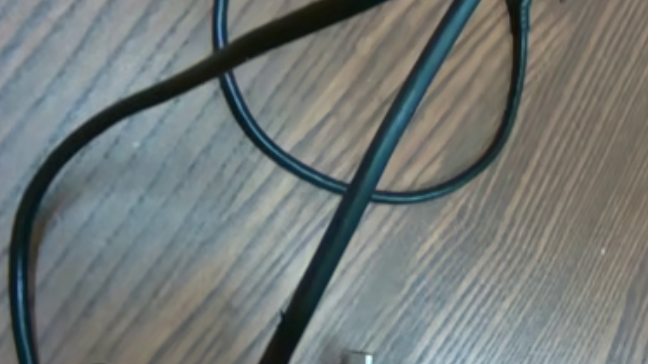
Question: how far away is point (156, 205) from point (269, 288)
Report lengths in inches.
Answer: ~1.9 in.

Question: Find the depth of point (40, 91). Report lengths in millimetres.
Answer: ~196 mm.

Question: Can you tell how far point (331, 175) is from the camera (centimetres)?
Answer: ~21.5 cm.

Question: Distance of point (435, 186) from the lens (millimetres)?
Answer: ~223 mm.

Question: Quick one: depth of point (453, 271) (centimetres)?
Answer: ~22.1 cm.

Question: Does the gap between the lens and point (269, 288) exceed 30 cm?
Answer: Nope.

